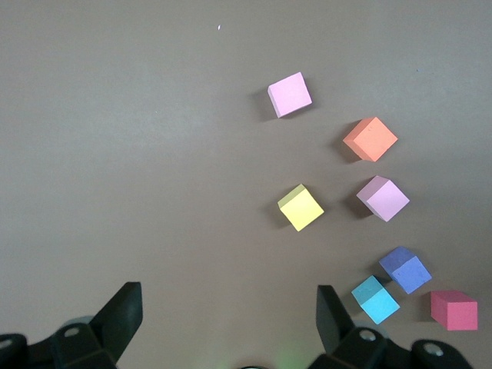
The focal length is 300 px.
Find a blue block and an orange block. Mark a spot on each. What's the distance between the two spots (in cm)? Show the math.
Blue block: at (402, 264), depth ≈ 59.4 cm
Orange block: at (370, 140), depth ≈ 55.0 cm
Offset in the image plane ≈ 25.7 cm
Depth offset = 59.4 - 55.0 = 4.4 cm
Distance = √(offset in the image plane² + depth offset²) = √(25.7² + 4.4²) = 26.1 cm
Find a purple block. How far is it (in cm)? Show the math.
Pixel: (381, 196)
Edge pixels: (368, 182), (398, 212)
Size in the image = √((398 - 368)² + (212 - 182)²) = 42 px
Physical size ≈ 8.3 cm
Depth = focal length · physical size / size in the image = 300 · 8.3 / 42 = 59.3 cm
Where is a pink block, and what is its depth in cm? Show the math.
Pixel: (289, 95)
Edge pixels: (272, 102), (306, 87)
Size in the image = √((306 - 272)² + (102 - 87)²) = 37 px
Physical size ≈ 6.8 cm
Depth = focal length · physical size / size in the image = 300 · 6.8 / 37 = 55.1 cm
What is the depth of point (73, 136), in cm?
61.5
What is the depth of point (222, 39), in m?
0.583
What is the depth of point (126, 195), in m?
0.635
